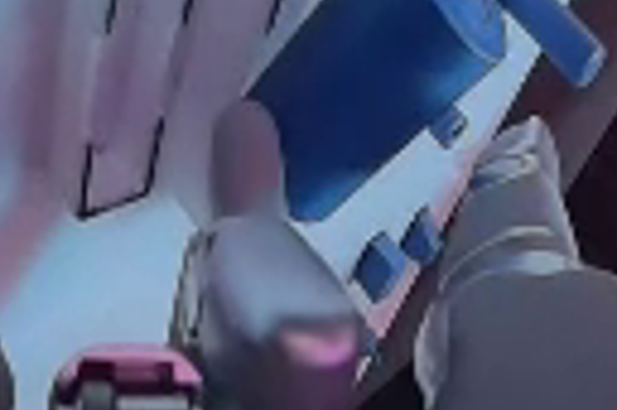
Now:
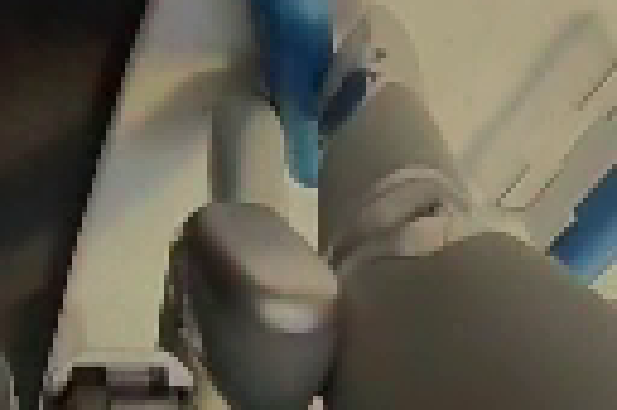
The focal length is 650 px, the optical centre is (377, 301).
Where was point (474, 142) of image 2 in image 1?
[19, 147]
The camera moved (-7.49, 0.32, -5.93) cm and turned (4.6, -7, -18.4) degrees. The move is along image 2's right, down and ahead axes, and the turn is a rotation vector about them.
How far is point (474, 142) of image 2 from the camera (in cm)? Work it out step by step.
In image 1: (19, 147)
Lens distortion: too large to triangulate
Depth by eye ≈ 18.5 cm
